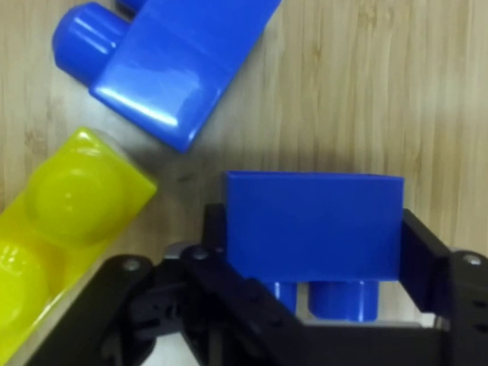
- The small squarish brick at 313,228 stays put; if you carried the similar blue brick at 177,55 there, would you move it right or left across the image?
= right
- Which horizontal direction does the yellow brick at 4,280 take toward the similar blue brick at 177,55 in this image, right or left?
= right
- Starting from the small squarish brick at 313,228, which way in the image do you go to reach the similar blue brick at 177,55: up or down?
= up
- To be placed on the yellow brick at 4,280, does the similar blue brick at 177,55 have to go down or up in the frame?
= down
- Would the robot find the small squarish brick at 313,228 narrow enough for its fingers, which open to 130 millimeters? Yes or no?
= Yes.
